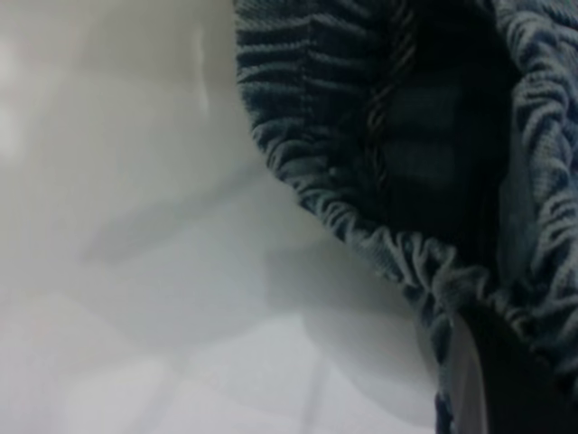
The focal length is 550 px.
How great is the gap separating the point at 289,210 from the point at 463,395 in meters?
0.07

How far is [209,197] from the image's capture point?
14.9cm

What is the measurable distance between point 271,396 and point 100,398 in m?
0.05

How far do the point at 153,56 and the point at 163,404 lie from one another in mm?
94

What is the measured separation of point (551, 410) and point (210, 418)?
3.98 inches

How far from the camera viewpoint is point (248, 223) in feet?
0.50

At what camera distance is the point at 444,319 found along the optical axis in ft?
0.43

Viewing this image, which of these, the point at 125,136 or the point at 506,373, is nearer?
the point at 506,373

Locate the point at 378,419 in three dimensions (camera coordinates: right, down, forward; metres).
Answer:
(0.027, 0.063, 0.180)

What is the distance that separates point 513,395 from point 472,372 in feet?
0.04

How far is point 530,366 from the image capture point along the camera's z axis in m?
0.10

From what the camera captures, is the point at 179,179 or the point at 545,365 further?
the point at 179,179

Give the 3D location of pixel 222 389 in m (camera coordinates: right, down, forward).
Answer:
(-0.021, 0.048, 0.161)

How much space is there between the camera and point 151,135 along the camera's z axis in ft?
0.46

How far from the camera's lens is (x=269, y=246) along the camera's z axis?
0.515ft

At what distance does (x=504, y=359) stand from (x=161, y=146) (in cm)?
9.4

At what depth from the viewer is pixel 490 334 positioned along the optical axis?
0.11 m

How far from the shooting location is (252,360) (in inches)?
6.39

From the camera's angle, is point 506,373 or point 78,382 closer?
point 506,373

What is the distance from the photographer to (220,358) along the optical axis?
15.9cm

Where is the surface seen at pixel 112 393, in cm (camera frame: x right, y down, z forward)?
(-4.9, 4.6, 15.1)
